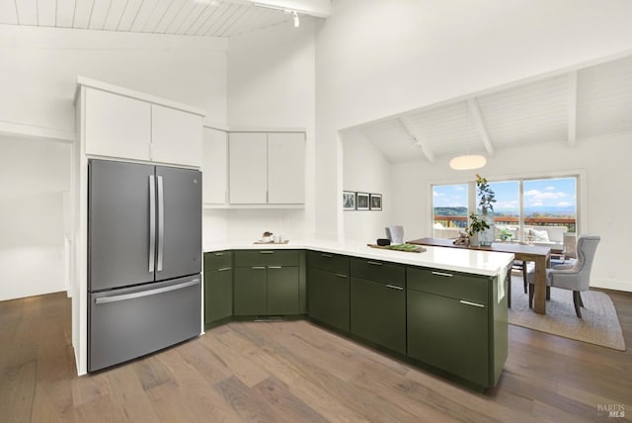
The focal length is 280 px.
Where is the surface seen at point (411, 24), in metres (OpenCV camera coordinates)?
(0.99, -1.94, 2.89)

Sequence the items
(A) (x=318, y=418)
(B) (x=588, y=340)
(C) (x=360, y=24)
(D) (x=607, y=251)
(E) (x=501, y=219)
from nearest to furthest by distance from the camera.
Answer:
(A) (x=318, y=418)
(B) (x=588, y=340)
(C) (x=360, y=24)
(D) (x=607, y=251)
(E) (x=501, y=219)

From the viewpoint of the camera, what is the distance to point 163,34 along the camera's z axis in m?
3.42

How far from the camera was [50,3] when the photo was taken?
2.53m

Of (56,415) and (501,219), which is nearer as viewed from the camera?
(56,415)

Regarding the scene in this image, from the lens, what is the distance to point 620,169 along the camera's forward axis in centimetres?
462

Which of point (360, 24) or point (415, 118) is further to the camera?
point (415, 118)

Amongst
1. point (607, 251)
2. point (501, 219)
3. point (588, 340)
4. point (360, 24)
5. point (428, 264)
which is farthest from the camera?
point (501, 219)

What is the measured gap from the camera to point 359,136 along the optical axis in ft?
21.4

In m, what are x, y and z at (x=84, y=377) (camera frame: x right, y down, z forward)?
(-1.87, 1.33, 2.25)

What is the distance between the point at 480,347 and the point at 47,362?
3562 mm

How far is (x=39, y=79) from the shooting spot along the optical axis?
2713mm

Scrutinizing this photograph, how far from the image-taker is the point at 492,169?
6043 mm

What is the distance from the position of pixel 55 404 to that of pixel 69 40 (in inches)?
131

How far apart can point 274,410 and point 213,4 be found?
156 inches

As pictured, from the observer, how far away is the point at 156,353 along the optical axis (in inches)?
103

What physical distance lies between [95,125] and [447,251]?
3353 mm

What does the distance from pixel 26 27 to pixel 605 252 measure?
27.4ft

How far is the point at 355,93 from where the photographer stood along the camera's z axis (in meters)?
3.43

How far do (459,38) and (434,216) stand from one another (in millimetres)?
5134

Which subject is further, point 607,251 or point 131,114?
point 607,251

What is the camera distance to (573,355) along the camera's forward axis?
2.51 m

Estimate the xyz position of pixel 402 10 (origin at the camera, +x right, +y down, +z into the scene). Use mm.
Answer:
(920, -2139, 2971)
